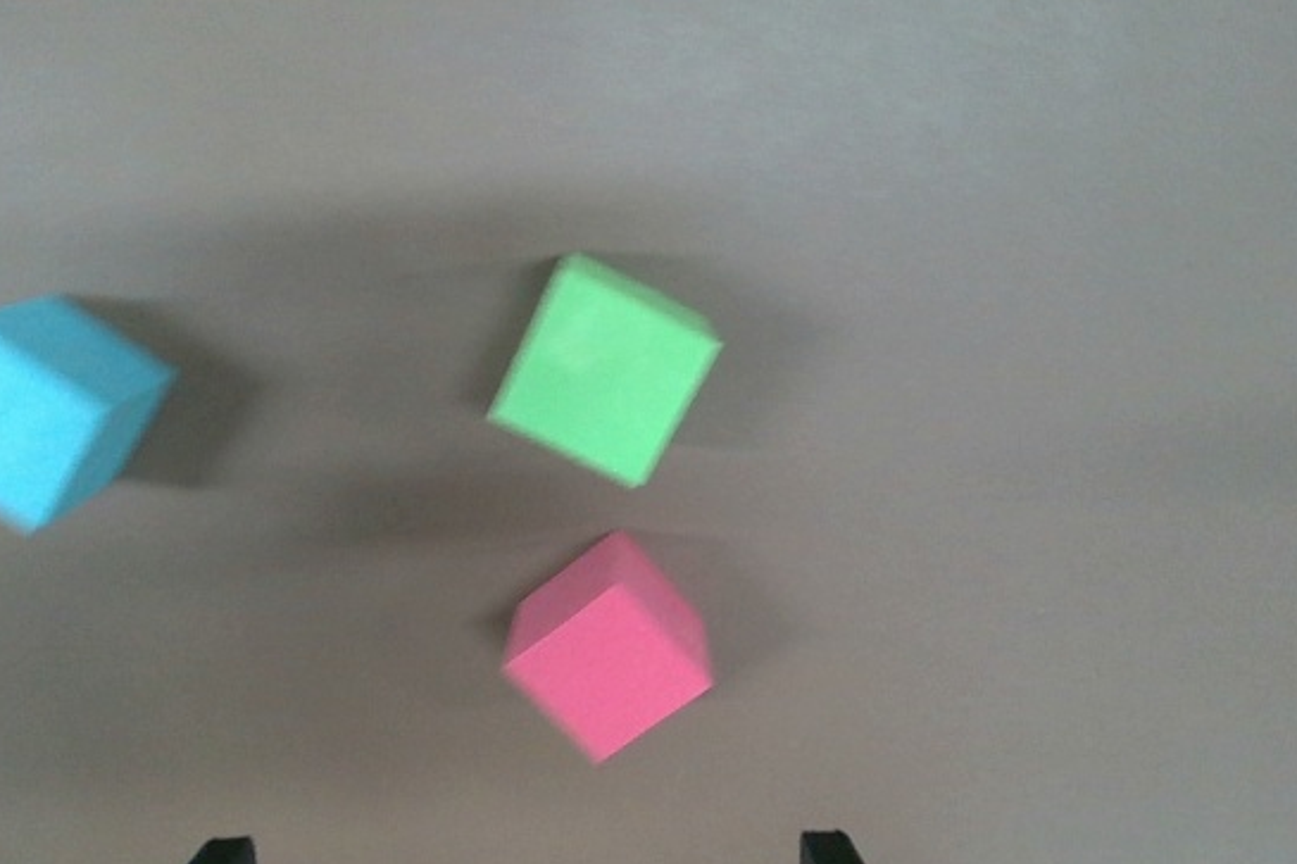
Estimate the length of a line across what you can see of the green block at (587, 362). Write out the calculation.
Real size ≈ 6.6 cm
Edge pixels: (527, 332), (684, 411)
Size in pixels = √((684 - 527)² + (411 - 332)²) = 176 px
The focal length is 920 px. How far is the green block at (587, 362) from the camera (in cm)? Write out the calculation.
Distance = focal length · real size / size in pixels = 920 · 6.6 / 176 = 34.5 cm
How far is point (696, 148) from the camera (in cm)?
35.9
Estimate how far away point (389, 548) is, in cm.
42.7
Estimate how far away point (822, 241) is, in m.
0.371
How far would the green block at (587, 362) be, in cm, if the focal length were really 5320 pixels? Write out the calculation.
Distance = focal length · real size / size in pixels = 5320 · 6.6 / 176 = 199.5 cm
